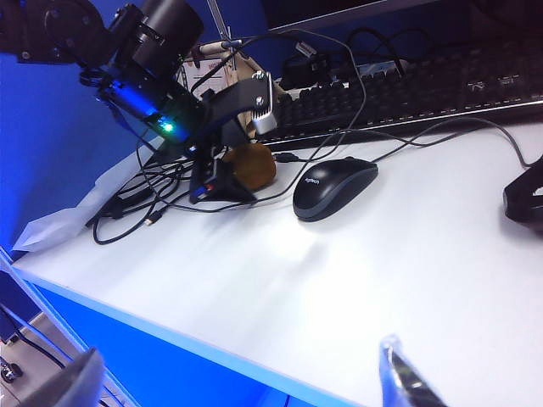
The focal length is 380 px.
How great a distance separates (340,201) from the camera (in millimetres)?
401

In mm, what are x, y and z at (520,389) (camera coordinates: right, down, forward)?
(135, 104, 213)

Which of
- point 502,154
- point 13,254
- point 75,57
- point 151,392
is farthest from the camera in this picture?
point 151,392

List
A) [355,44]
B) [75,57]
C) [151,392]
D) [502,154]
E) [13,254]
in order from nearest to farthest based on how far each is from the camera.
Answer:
[75,57], [502,154], [13,254], [355,44], [151,392]

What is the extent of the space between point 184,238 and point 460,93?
0.369 m

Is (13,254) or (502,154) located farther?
(13,254)

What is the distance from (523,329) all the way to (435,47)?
0.471 metres

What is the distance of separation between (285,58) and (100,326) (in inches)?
22.98

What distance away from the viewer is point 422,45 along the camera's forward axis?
632 mm

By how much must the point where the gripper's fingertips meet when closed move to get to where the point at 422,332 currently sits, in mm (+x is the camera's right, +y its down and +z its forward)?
(107, 51, 165)

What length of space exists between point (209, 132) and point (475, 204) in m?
0.270

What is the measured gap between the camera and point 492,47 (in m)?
0.504

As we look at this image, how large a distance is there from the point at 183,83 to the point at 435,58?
42.5 centimetres

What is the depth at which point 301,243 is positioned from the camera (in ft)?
1.244

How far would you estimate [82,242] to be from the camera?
53.9 centimetres

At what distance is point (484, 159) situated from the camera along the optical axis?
15.65 inches

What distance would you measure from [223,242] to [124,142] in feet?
1.211

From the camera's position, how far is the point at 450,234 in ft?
1.071

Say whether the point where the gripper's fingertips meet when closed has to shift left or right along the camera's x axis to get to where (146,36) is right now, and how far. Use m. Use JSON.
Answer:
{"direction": "left", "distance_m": 0.111}

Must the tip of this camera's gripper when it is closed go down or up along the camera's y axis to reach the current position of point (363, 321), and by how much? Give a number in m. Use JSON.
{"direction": "down", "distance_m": 0.050}

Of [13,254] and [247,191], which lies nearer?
[247,191]

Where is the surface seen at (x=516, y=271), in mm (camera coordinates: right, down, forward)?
(171, 50, 276)

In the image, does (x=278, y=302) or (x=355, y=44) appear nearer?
(x=278, y=302)

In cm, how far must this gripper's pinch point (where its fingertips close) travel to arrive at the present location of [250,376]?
21.6

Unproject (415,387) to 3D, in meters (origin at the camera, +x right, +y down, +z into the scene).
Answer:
(0.029, 0.039, 0.082)

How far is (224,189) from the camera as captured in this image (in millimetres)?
441

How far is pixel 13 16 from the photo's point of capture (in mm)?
301
